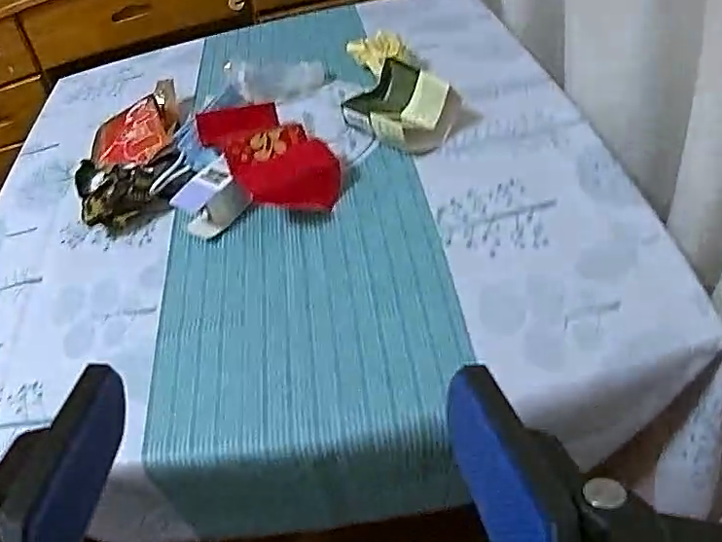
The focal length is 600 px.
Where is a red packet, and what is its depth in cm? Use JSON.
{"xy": [285, 168], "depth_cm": 52.4}
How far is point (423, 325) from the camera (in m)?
0.407
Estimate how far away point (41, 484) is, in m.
0.081
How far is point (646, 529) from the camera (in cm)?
6.7
